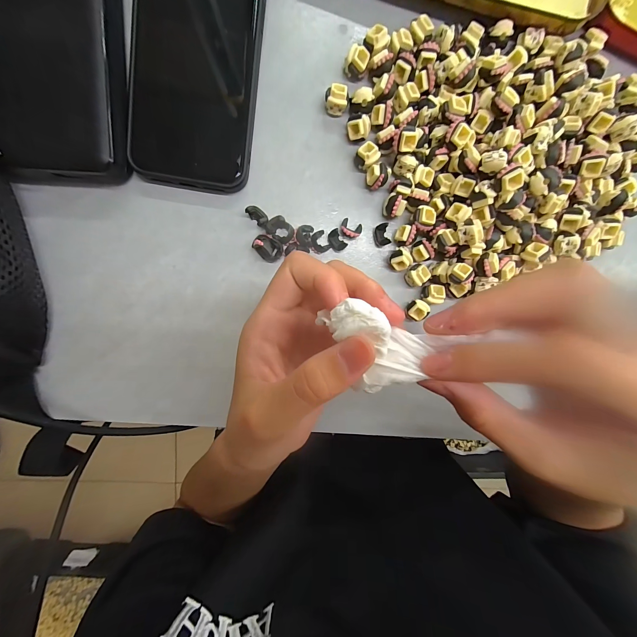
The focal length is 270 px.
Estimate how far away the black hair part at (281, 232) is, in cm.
19.8
